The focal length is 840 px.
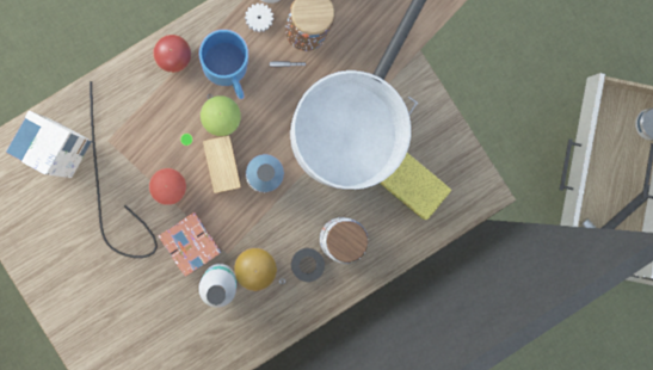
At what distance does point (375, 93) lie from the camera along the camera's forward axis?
60.03 inches

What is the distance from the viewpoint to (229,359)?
1.500m

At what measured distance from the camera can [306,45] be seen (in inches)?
57.77

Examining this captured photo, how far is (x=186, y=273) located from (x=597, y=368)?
1.469 metres

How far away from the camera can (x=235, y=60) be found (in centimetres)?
150.6

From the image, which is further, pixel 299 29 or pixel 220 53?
pixel 220 53

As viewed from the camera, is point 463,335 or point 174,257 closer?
point 463,335

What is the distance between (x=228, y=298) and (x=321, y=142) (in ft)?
1.138

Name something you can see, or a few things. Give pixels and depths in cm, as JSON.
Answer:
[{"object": "mug", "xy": [225, 59], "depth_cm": 150.4}, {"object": "box", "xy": [48, 146], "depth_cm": 127.9}]

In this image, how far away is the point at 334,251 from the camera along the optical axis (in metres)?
1.427

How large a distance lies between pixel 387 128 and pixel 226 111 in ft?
0.984

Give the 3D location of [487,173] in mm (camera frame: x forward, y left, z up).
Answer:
(1554, -295, 21)

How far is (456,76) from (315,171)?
1.039 m

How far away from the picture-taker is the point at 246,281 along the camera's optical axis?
1443 millimetres

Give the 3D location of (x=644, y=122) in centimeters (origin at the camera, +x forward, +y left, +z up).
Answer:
(223.4, -82.8, 16.5)

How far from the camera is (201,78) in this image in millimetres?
1503

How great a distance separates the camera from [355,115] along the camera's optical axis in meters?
1.527
